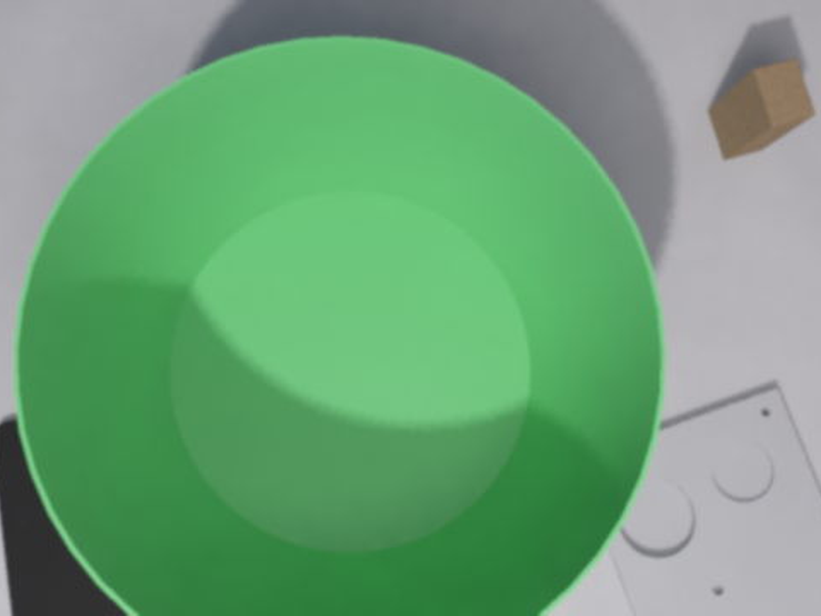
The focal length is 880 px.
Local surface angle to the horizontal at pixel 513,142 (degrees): 87
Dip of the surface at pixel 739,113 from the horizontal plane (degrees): 90
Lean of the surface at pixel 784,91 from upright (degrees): 90
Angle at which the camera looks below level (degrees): 83
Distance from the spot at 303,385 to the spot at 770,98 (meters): 0.288
